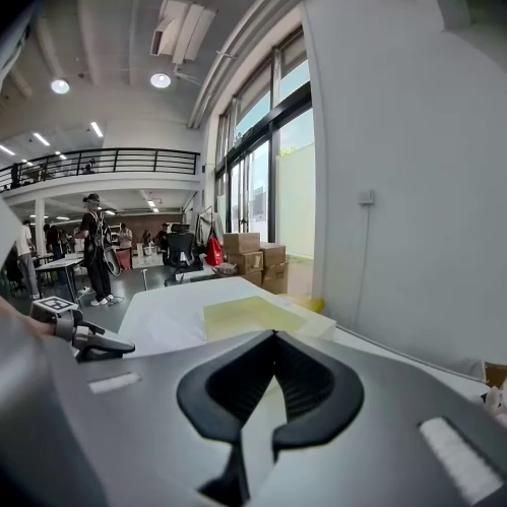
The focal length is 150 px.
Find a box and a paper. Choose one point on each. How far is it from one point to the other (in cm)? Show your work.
Box: pixel (236, 243), depth ≈ 122.1 cm
Paper: pixel (247, 315), depth ≈ 49.8 cm
Gap in the image plane ≈ 38.5 cm
Depth gap = 122.1 − 49.8 = 72.3 cm
Total distance = √(gap in the image plane² + depth gap²) = √(38.5² + 72.3²) = 81.9 cm
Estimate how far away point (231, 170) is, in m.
2.933
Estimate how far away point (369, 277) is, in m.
0.812
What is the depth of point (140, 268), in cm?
410.3
